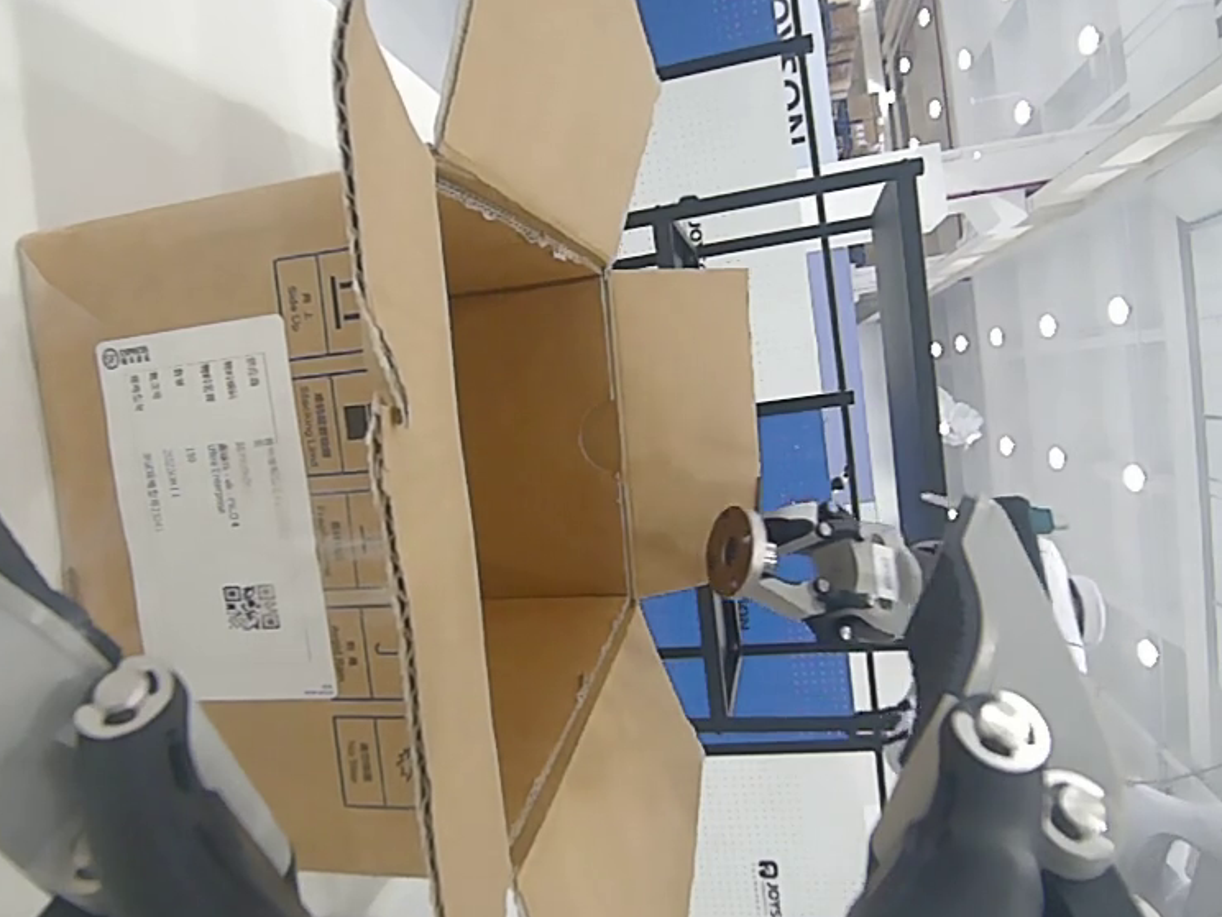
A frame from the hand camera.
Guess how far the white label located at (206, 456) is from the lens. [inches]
10.4 in
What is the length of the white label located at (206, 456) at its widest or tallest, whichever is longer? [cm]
12.9 cm
